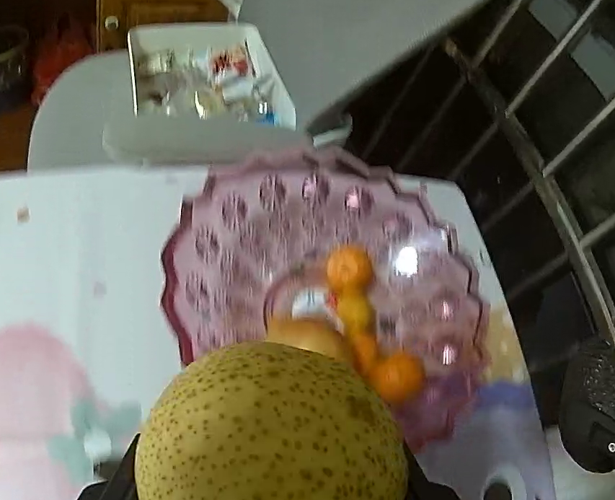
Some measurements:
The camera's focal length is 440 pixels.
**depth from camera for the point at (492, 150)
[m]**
Its depth is about 0.661 m.

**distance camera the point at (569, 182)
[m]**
Looks like 0.537 m.

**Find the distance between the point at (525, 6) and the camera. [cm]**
55.8 cm, roughly.

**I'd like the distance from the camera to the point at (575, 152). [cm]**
Close to 51.8 cm.

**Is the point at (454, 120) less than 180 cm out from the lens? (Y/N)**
Y

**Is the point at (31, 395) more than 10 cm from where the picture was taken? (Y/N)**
Y

